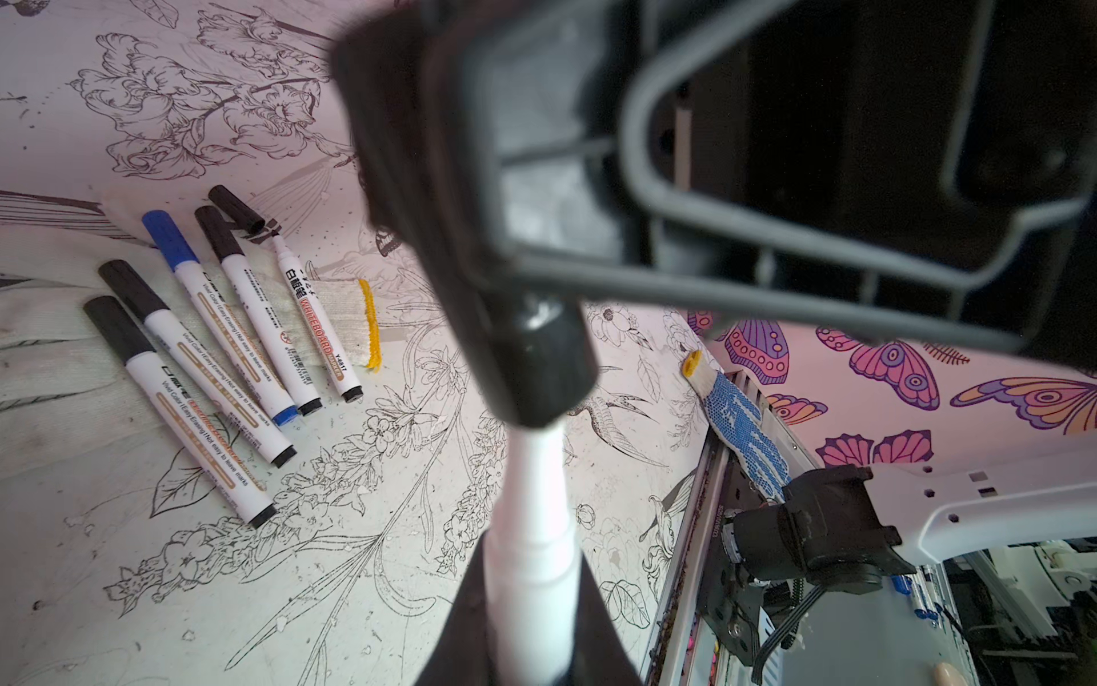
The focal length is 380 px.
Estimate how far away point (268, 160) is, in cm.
31.4
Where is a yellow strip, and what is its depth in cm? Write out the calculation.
Location: (371, 310)
Opposite edges: (366, 281), (374, 370)
Size in the image = √((374 - 366)² + (370 - 281)²) = 89 px
Actual size ≈ 6.7 cm
Depth = focal length × actual size / size in the image = 380 × 6.7 / 89 = 28.6 cm
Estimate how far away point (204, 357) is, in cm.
21.3
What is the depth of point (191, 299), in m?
0.223
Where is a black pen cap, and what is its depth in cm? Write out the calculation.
Location: (127, 341)
Opposite edges: (94, 298), (137, 354)
Size in the image = √((137 - 94)² + (354 - 298)²) = 71 px
Actual size ≈ 3.5 cm
Depth = focal length × actual size / size in the image = 380 × 3.5 / 71 = 18.7 cm
